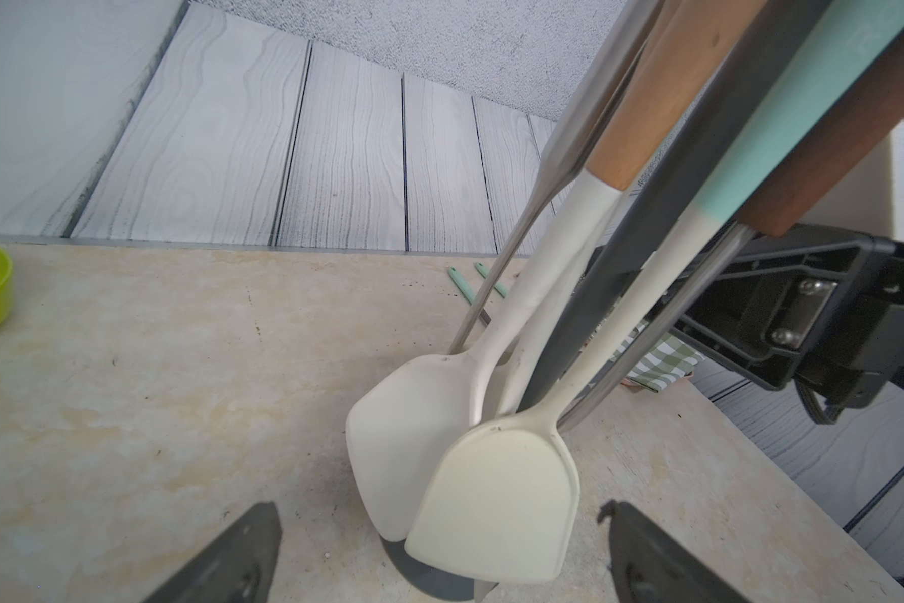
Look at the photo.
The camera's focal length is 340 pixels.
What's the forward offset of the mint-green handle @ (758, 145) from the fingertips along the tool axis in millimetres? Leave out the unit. 39
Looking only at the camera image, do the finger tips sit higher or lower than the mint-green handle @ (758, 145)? lower
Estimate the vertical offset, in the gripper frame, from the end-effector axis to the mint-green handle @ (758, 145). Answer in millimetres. up 86
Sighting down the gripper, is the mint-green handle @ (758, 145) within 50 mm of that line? no
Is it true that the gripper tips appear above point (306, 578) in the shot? yes
